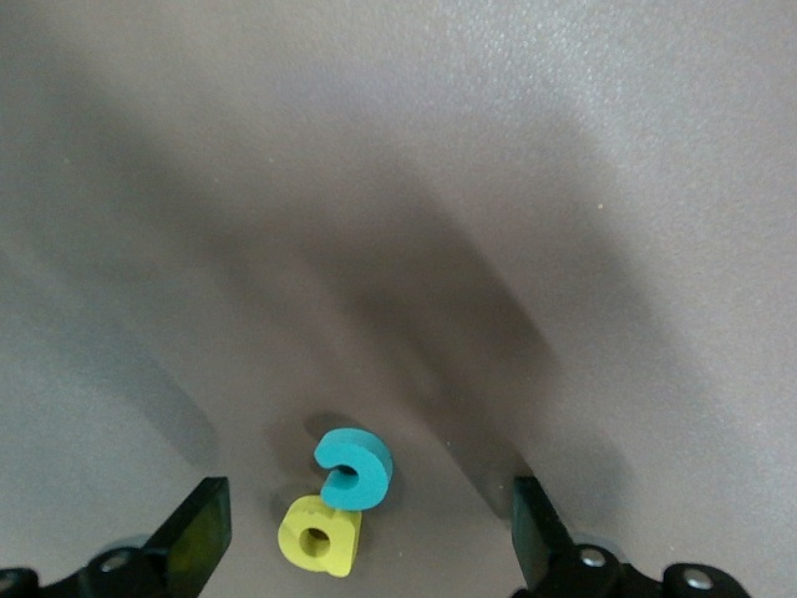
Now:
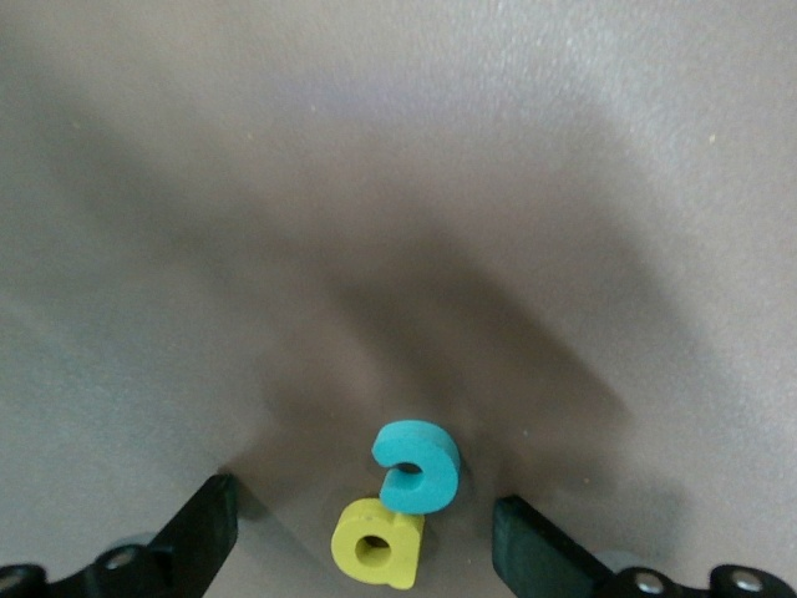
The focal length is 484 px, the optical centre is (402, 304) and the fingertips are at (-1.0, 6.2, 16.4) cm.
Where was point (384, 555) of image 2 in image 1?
[324, 546]
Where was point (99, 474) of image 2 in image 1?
[72, 464]
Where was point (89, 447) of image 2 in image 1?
[64, 440]
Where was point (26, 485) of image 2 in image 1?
[6, 473]
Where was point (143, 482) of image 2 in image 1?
[114, 473]
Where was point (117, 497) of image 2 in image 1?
[89, 486]
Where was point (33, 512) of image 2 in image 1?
[10, 498]
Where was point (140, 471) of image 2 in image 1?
[111, 463]
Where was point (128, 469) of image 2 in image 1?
[101, 460]
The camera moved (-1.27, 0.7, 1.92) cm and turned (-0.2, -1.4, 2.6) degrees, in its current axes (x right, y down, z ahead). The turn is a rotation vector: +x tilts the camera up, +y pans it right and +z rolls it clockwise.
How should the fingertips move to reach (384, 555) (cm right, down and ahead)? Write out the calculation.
In image 1: (324, 546)
Lens distortion: small
Corrected for the turn = (324, 546) rotated by (0.2, 1.4, -2.6) degrees = (347, 546)
Disparity in x = 347 - 384 = -37 px
Pixels from centre = 347 - 402 = -55 px
Depth = (focal length * move right - pixels from centre * move ahead) / disparity = (484 * (-1.27) - (-55) * 1.92) / (-37) = (-614.68 - (-105.6)) / (-37) = -509.08 / (-37) = 13.8 cm
Right of the camera = (x - centre x) * depth / focal length = (384 - 402) * 13.8 / 484 = -0.5 cm
Down from the camera = (y - centre y) * depth / focal length = (555 - 304) * 13.8 / 484 = 7.2 cm
From the fingertips = (right, down, depth) - fingertips = (-0.5, 7.2, 13.8) - (-1.0, 6.2, 16.4) = (0.5, 1.0, -2.6) cm
If I closed now, would that point be between the fingertips? maybe
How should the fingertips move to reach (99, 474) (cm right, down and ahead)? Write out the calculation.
In image 1: (72, 464)
Lens distortion: small
Corrected for the turn = (72, 464) rotated by (0.2, 1.4, -2.6) degrees = (97, 474)
Disparity in x = 97 - 99 = -2 px, too small to triangulate
Depth by eye ≈ 14.9 cm
Right of the camera ≈ -9.5 cm
Down from the camera ≈ 5.3 cm
From the fingertips = (right, down, depth) - fingertips = (-9.5, 5.3, 14.9) - (-1.0, 6.2, 16.4) = (-8.5, -0.9, -1.5) cm
If I closed now, would that point be between the fingertips? no
